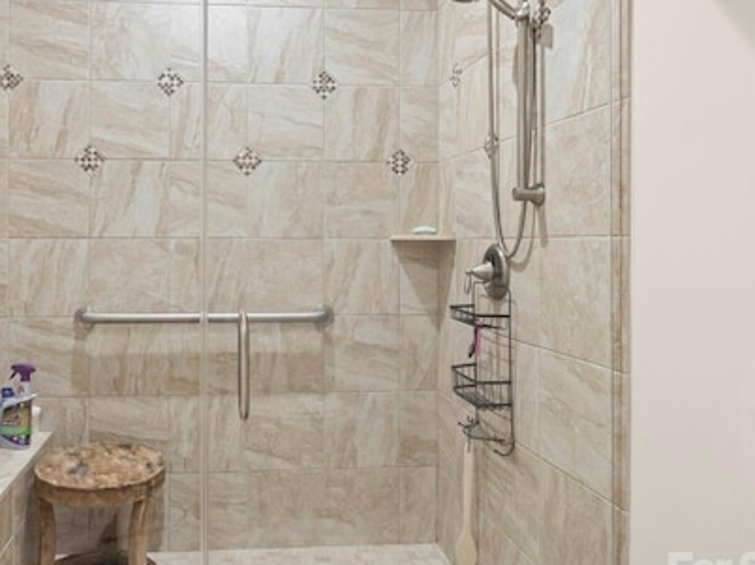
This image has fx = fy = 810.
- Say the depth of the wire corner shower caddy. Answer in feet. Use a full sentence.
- Looking through the camera, the wire corner shower caddy is about 7.8 feet away.
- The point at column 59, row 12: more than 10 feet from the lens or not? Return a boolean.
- false
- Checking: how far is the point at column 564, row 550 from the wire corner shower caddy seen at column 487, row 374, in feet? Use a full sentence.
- The estimated distance from the wire corner shower caddy seen at column 487, row 374 to the point at column 564, row 550 is 1.8 feet.
